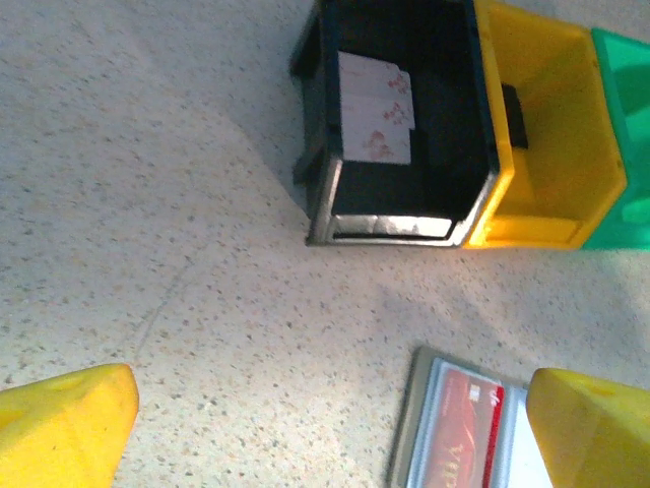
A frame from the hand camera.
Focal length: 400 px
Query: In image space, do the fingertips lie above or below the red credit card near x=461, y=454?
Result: above
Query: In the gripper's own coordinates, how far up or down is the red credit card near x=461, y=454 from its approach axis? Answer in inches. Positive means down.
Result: +7.3
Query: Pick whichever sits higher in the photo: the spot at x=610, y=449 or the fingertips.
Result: the fingertips
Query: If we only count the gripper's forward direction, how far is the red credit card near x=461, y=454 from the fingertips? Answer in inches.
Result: 4.5
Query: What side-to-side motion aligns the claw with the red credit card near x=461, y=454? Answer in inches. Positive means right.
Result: +3.7
